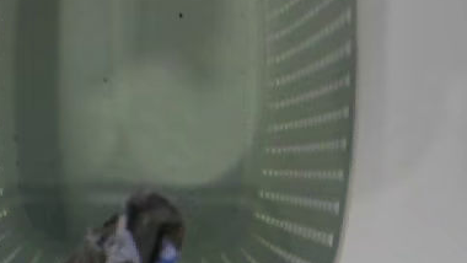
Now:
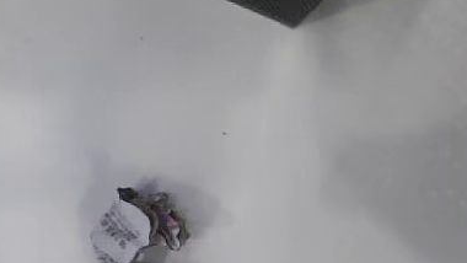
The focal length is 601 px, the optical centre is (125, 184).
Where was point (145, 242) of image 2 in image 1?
out of view
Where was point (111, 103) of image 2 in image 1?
out of view
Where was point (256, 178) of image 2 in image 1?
out of view
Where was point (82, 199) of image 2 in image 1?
out of view
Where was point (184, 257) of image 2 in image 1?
out of view
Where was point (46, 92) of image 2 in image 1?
out of view
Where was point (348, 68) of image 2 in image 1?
out of view
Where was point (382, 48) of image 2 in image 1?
out of view
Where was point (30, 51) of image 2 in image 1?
out of view
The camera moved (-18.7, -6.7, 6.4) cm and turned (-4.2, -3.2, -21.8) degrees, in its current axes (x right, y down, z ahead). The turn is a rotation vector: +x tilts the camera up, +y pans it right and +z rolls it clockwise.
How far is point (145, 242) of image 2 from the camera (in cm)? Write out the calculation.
Same point in image 1: out of view, so can't triangulate
Depth: about 22.1 cm
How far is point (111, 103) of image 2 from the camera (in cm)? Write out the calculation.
Same point in image 1: out of view, so can't triangulate
Depth: about 24.5 cm
